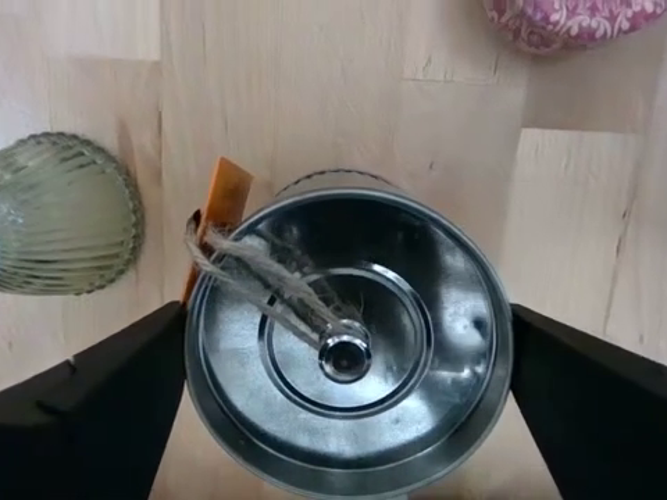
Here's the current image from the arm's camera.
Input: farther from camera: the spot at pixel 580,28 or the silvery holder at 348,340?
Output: the spot at pixel 580,28
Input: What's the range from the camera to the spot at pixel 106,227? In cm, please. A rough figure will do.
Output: 17 cm
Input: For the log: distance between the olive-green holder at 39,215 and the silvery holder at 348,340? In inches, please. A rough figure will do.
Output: 5 in
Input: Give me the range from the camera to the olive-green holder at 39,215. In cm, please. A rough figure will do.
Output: 15 cm
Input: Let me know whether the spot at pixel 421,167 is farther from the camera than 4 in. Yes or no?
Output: yes
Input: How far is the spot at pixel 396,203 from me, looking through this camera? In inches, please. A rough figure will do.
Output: 4 in
